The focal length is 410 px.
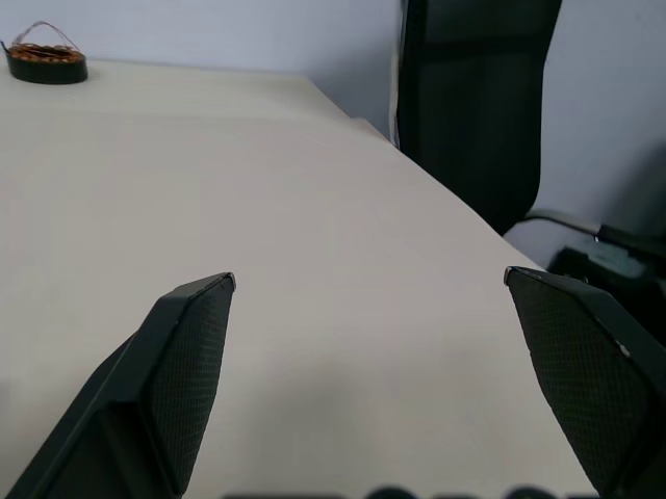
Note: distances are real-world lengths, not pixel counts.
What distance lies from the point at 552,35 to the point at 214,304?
0.91 m

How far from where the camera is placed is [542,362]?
0.293 ft

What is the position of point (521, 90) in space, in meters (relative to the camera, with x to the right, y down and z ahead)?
(0.375, -0.306, 0.786)

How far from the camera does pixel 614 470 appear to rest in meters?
0.07

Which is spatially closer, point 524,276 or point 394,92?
point 524,276

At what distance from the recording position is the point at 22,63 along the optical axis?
44.6cm

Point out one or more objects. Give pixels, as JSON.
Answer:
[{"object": "black chair", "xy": [474, 94]}]

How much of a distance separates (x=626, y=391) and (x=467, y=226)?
288mm

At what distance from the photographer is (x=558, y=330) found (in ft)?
0.27

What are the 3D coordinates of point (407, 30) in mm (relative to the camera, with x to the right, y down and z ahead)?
(111, -304, 566)

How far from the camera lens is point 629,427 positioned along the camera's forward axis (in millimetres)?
64

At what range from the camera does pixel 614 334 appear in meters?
0.07

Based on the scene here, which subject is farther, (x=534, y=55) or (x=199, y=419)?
(x=534, y=55)

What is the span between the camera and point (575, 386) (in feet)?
0.25

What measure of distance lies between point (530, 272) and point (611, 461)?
0.04m

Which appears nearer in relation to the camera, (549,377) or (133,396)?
(133,396)

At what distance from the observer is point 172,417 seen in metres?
0.07
